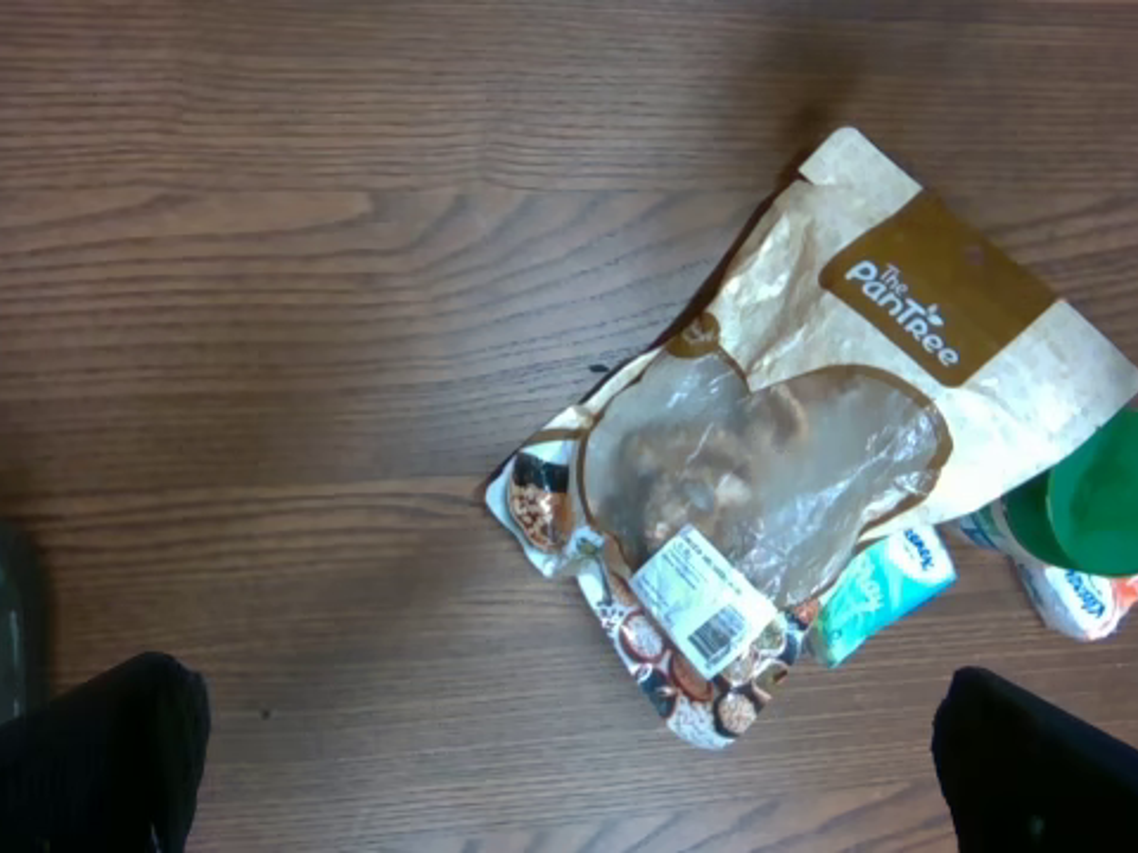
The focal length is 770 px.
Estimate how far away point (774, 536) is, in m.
0.293
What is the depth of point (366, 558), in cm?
32.8
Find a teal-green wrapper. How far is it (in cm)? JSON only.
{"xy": [902, 572], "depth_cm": 33.4}
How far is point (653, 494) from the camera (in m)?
0.307
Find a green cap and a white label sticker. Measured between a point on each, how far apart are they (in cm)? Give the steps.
Green cap: pixel (1101, 512), depth: about 28.8 cm
White label sticker: pixel (712, 612), depth: about 29.2 cm
Gap in the image plane: about 15.1 cm
Depth gap = 29.2 - 28.8 = 0.4 cm
Straight-line distance = sqrt(gap in the image plane^2 + depth gap^2) = sqrt(15.1^2 + 0.4^2) = 15.1 cm
